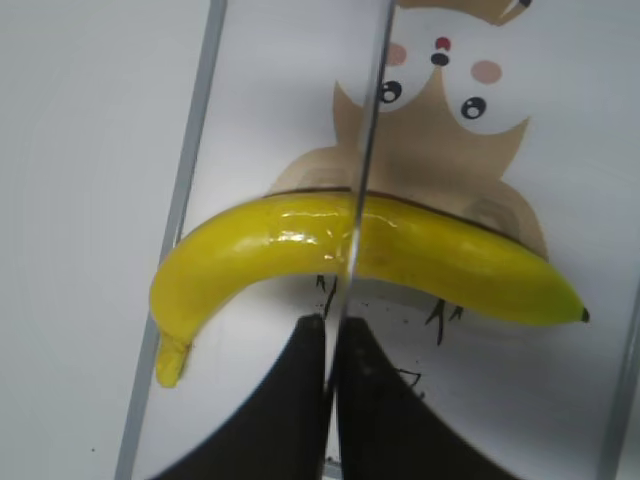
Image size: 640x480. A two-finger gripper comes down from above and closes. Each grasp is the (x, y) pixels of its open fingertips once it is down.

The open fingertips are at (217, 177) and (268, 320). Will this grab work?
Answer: Yes

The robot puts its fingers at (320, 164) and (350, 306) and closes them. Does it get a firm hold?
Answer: Yes

